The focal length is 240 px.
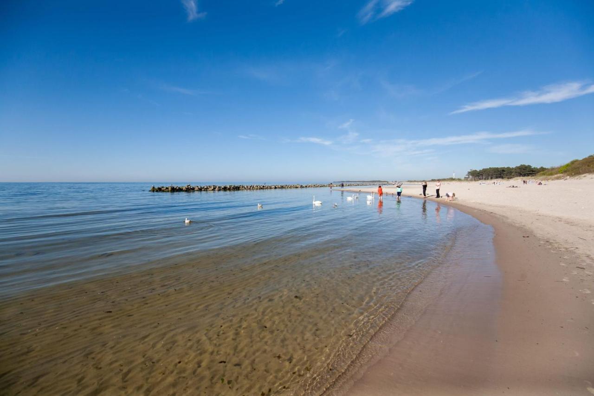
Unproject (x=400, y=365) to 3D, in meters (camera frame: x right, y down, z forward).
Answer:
(1.70, 2.75, 3.97)

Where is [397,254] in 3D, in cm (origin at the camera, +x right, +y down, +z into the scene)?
(427, 240, 1030)

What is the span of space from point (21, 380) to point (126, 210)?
86.2 ft

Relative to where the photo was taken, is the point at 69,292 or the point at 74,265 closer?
the point at 69,292

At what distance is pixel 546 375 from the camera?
358 cm

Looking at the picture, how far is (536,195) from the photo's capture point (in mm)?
27125

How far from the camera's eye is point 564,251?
948 centimetres

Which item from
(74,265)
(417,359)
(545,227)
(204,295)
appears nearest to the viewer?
(417,359)

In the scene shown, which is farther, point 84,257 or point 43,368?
point 84,257

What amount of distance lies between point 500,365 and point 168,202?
39.3 m

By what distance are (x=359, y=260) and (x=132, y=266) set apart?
8.76 metres

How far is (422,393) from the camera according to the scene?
11.1ft

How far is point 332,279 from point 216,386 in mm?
4761

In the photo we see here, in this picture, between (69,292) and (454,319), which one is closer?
(454,319)

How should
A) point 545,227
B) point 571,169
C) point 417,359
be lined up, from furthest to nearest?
point 571,169 > point 545,227 > point 417,359

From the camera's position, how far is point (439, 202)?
34.8m

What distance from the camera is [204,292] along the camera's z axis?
6.91 metres

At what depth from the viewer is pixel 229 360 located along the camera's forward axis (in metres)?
4.25

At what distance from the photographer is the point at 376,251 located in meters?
10.7

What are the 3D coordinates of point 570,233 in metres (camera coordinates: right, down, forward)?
(13.49, 1.76, 11.90)

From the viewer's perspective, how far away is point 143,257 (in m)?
10.1

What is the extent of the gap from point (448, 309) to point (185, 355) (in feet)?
19.0

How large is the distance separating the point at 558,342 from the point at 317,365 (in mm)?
4335
